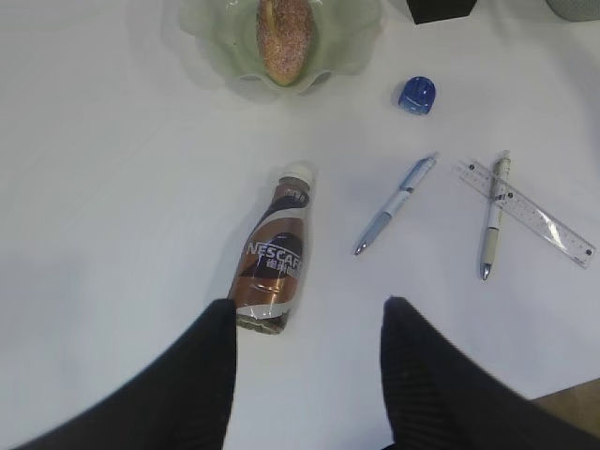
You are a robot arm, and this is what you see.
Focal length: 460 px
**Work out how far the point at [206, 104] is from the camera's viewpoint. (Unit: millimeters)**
Around 516 millimeters.

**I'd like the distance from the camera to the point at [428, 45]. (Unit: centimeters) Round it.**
It's 56 centimeters away.

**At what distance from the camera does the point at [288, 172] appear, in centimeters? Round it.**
46 centimeters, roughly.

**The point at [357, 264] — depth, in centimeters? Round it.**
About 47 centimeters.

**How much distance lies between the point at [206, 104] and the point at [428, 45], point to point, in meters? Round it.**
Close to 0.27 meters.

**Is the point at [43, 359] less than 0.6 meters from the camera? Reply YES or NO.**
YES

